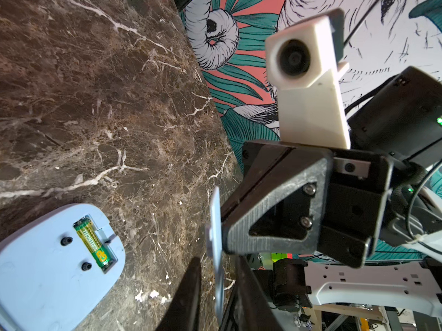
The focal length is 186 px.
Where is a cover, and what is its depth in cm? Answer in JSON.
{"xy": [216, 229], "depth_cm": 8.4}
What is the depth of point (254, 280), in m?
0.076
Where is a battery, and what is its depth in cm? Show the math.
Pixel: (94, 243)
Edge pixels: (80, 219), (110, 266)
Size in pixels = sqrt((110 - 80)^2 + (266 - 219)^2) = 56 px
Actual size: about 5.6 cm
Distance from the camera = focal length * actual size / size in pixels = 186 * 5.6 / 56 = 18.6 cm
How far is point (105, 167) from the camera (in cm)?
25.7
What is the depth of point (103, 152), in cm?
25.8
